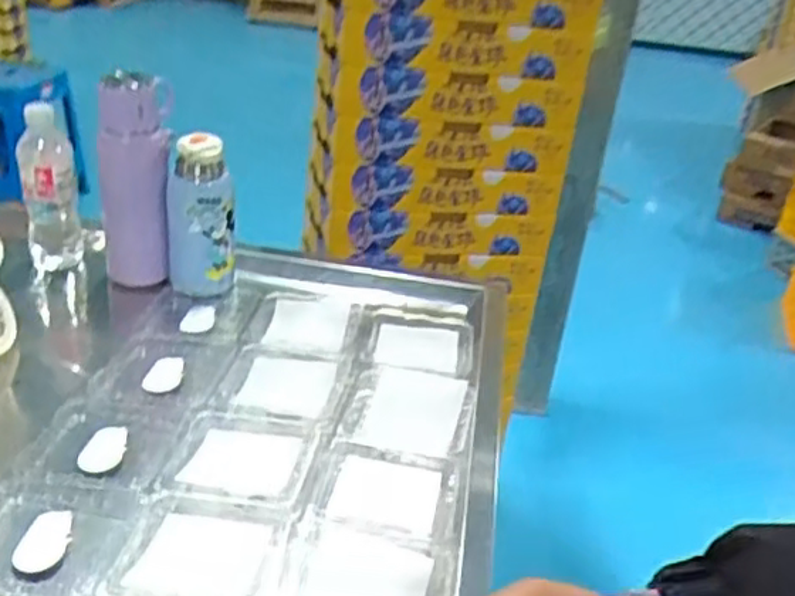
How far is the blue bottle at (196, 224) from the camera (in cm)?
109.3
